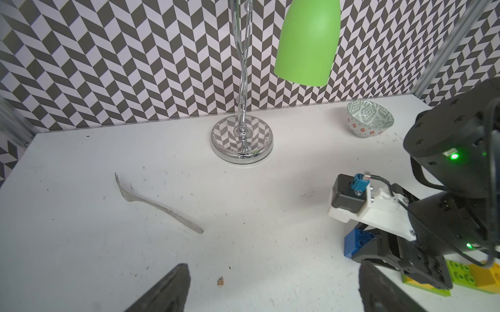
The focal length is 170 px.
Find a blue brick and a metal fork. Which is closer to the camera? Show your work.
Blue brick: at (358, 236), depth ≈ 26.6 cm
Metal fork: at (129, 197), depth ≈ 29.5 cm
Comparison: 26.6 < 29.5
Closer to the camera: blue brick
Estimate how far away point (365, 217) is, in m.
0.192
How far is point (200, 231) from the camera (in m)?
0.272
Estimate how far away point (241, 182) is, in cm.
34.0
